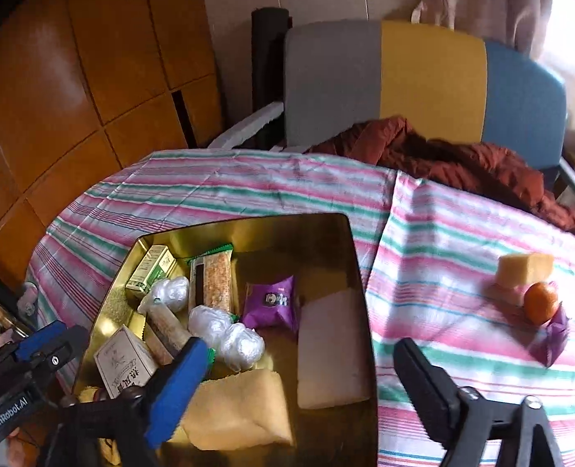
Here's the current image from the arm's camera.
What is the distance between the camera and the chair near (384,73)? That's 0.716 meters.
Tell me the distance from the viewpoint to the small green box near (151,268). 0.284 meters from the camera.
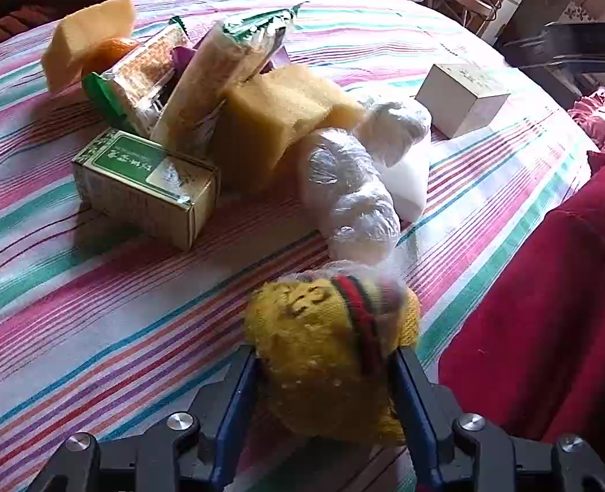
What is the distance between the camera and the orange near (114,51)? That's 0.182 meters.
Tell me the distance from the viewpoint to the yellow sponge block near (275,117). 0.155 meters from the camera.
